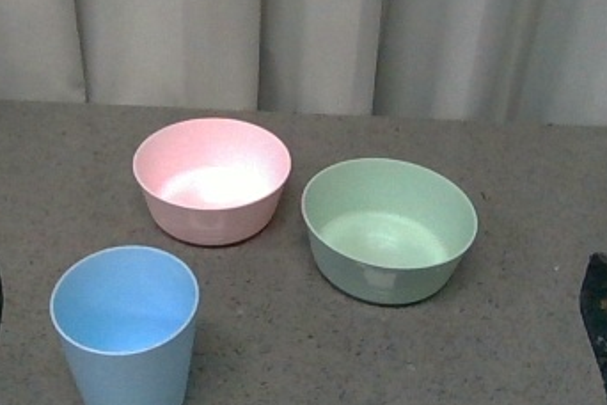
Input: distance left right from fingers to the outer cup seen at (125, 334), in m?
Output: left by 0.064
Input: How far must the end effector move forward until its tips are level with the outer cup seen at (125, 334), in m?
Output: 0.219
